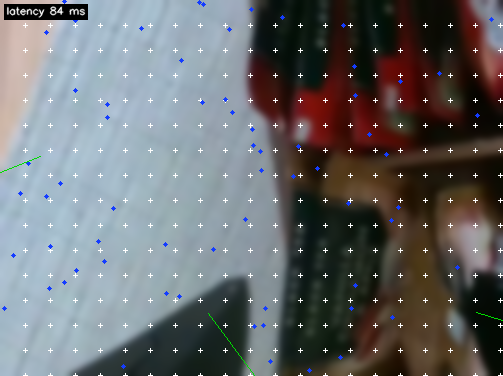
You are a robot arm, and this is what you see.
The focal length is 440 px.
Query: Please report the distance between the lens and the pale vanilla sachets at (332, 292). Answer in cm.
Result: roughly 10.4 cm
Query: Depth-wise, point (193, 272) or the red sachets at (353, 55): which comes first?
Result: the red sachets at (353, 55)
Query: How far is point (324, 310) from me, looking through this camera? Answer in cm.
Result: roughly 10.3 cm
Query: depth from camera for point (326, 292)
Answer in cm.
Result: roughly 10.3 cm
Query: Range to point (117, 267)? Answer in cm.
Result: roughly 19.3 cm
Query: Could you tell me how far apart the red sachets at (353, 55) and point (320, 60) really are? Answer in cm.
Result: roughly 0.7 cm
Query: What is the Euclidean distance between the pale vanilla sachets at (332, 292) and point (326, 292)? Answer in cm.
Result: roughly 0.2 cm
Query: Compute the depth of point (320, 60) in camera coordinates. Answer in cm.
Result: roughly 9.7 cm
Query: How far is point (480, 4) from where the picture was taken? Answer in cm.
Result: roughly 10.5 cm
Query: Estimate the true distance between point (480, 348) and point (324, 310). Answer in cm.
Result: roughly 3.6 cm
